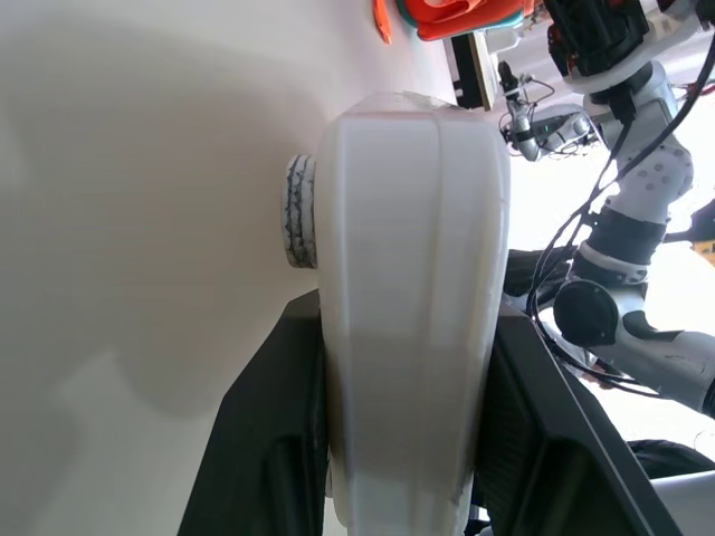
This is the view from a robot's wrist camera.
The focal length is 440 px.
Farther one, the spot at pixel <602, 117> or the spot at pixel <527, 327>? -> the spot at pixel <602, 117>
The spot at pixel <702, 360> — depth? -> 34.1 cm
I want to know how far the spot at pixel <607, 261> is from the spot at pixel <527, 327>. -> 37.0 cm
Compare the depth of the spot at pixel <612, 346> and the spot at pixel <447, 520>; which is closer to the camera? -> the spot at pixel <447, 520>
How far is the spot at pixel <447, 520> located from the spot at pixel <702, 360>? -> 36.9 cm
